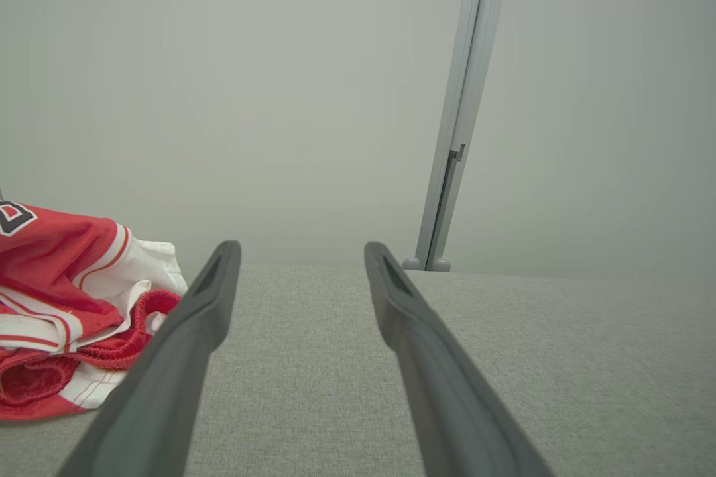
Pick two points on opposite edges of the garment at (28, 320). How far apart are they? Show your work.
Actual size ≈ 15.1 cm
Edges: (14, 419), (44, 209)
Size in pixels = √((44 − 14)² + (419 − 209)²) = 212 px
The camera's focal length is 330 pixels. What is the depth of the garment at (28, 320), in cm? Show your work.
Distance from the camera = focal length × actual size ÷ size in pixels = 330 × 15.1 ÷ 212 = 23.5 cm
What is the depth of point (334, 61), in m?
0.603
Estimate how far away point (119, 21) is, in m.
0.585
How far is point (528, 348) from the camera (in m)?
0.306
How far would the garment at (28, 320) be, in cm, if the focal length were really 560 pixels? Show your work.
Distance from the camera = focal length × actual size ÷ size in pixels = 560 × 15.1 ÷ 212 = 39.9 cm
